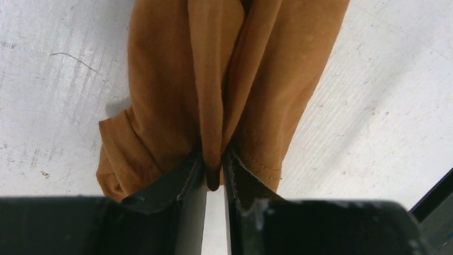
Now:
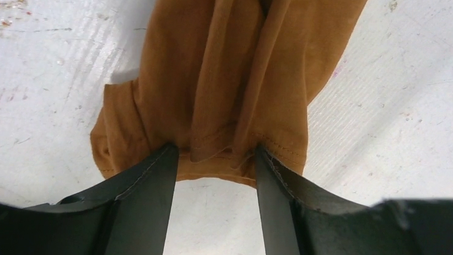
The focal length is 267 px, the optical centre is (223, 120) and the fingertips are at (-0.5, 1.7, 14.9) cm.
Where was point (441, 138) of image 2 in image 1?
[410, 128]
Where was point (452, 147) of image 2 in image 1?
[423, 135]
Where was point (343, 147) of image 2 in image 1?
[310, 150]
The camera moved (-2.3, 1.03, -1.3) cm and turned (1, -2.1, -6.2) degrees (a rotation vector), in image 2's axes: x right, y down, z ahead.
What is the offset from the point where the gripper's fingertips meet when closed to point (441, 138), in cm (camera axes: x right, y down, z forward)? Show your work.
In image 1: (410, 128)
Lens distortion: small
With the camera's turn undone = (410, 128) rotated by (-1, 2.1, 6.2) degrees = (423, 154)
Shift in x = 423 - 441 = -18 px
Pixels from centre = 423 - 223 = 200 px
Depth = (focal length * move right - pixels from centre * move ahead) / shift = (267 * (-2.3) - 200 * (-1.3)) / (-18) = (-614.1 - (-260)) / (-18) = -354.1 / (-18) = 19.7 cm
Right of the camera: about 16.3 cm
Down from the camera: about 1.4 cm
From the fingertips = (right, down, depth) - fingertips = (16.3, 1.4, 19.7) - (-0.5, 1.7, 14.9) = (16.8, -0.3, 4.8) cm
Between the fingers? no
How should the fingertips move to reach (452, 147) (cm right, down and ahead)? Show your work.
In image 1: (423, 135)
Lens distortion: small
With the camera's turn undone = (423, 135) rotated by (-1, 2.1, 6.2) degrees = (436, 163)
Shift in x = 436 - 452 = -16 px
Pixels from centre = 436 - 223 = 213 px
Depth = (focal length * move right - pixels from centre * move ahead) / shift = (267 * (-2.3) - 213 * (-1.3)) / (-16) = (-614.1 - (-276.9)) / (-16) = -337.2 / (-16) = 21.1 cm
Right of the camera: about 18.4 cm
Down from the camera: about 2.2 cm
From the fingertips = (right, down, depth) - fingertips = (18.4, 2.2, 21.1) - (-0.5, 1.7, 14.9) = (18.9, 0.5, 6.2) cm
Between the fingers? no
